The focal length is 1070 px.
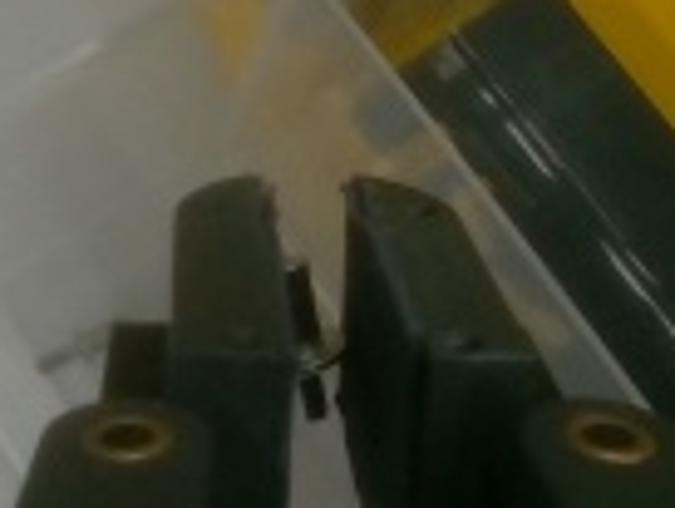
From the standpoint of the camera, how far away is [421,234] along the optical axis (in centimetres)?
9.5

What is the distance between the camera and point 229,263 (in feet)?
0.298

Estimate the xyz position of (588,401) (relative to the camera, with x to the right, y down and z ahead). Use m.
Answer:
(0.017, 0.010, 0.078)

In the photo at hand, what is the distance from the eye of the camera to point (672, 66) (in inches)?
5.91

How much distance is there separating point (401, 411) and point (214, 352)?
0.048ft

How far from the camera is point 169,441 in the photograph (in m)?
0.070

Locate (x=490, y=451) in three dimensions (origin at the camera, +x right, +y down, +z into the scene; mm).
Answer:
(11, 14, 79)

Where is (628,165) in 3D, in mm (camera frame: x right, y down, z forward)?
(61, -19, 238)

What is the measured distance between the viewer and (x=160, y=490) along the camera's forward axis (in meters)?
0.065

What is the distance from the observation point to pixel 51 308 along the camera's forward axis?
0.218 meters

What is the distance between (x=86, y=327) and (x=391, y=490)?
0.145 metres

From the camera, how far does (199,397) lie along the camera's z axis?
7.8 cm

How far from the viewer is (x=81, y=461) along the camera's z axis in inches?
2.68

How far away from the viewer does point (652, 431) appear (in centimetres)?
7.6

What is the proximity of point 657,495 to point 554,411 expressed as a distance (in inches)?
0.39
